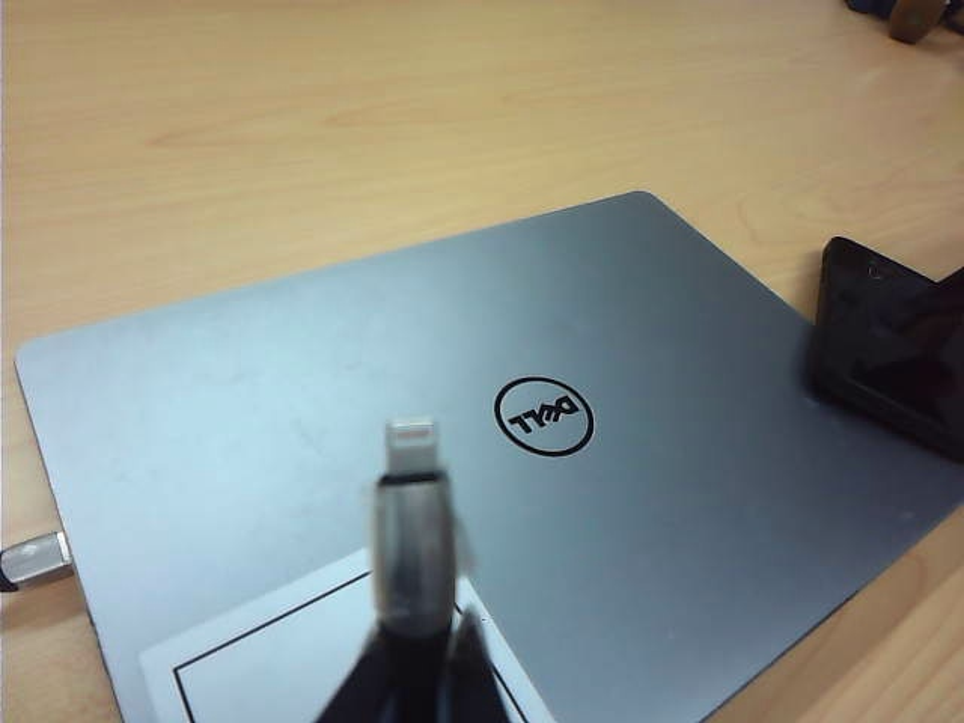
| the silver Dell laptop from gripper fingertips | 172mm |
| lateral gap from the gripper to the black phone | Right by 200mm |
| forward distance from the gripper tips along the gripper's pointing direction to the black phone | 239mm |
